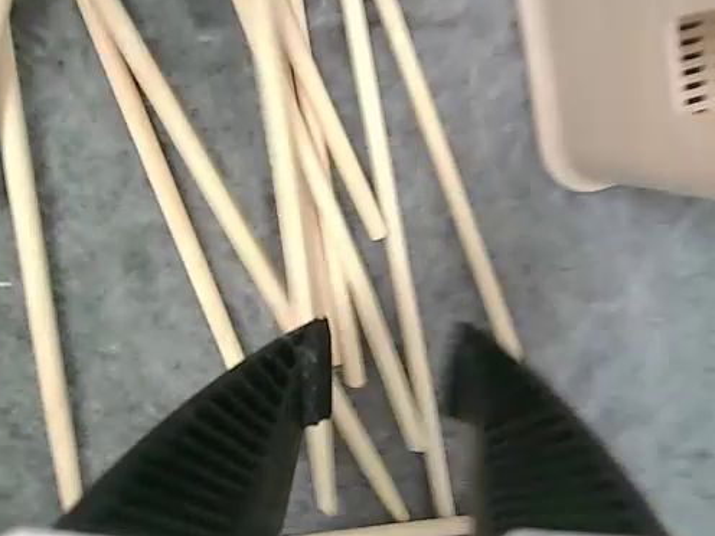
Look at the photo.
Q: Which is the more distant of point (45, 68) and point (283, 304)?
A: Point (283, 304).
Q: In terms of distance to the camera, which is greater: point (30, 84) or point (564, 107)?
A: Point (564, 107).
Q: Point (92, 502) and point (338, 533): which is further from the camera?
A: Point (338, 533).
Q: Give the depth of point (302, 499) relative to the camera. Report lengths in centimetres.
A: 19.8 cm.
